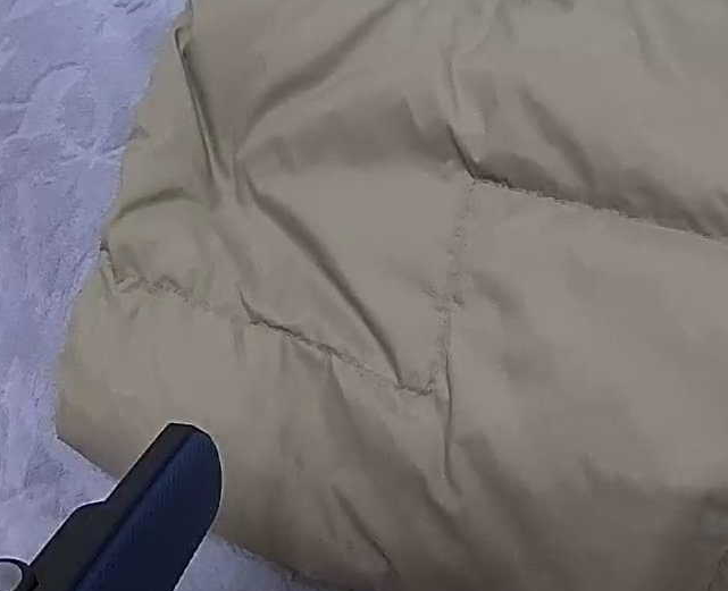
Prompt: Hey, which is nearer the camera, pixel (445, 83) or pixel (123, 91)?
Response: Pixel (445, 83).

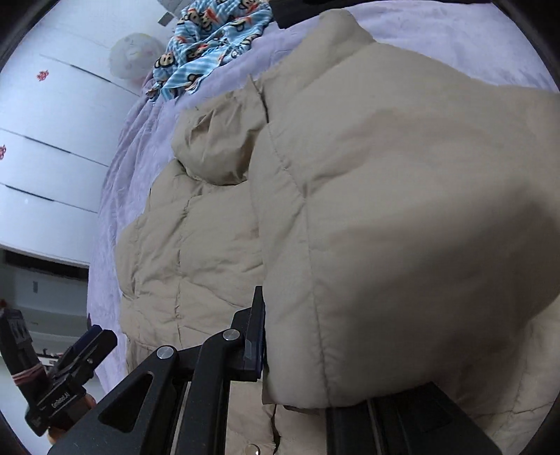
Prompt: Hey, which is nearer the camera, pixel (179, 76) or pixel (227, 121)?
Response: Pixel (227, 121).

